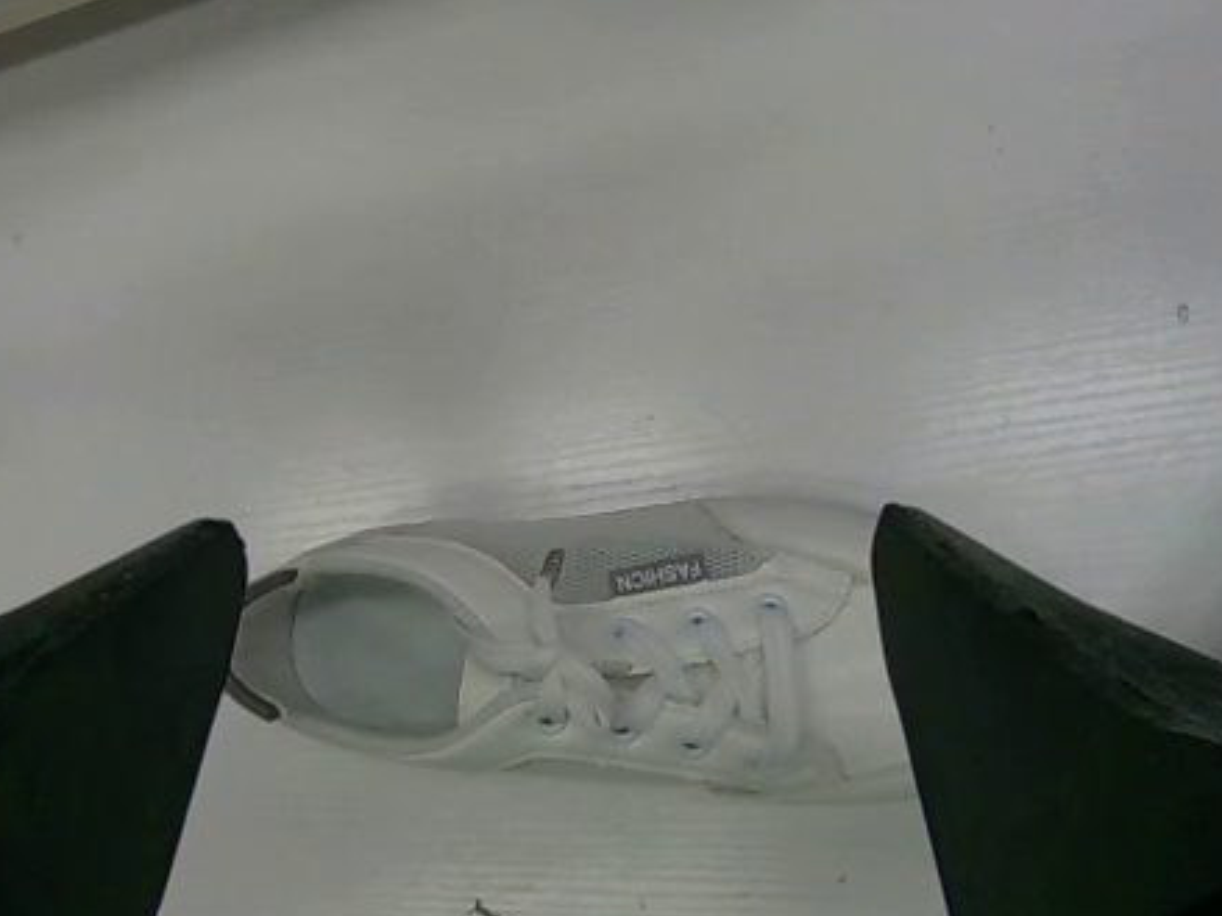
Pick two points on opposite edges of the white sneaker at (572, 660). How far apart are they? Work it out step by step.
Real span ~ 7.3 cm
Endpoints: (572, 519), (572, 769)
Span in the image = 769 - 519 = 250 px
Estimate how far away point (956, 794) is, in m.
0.118
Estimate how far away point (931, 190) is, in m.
0.357
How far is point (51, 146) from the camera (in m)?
0.450
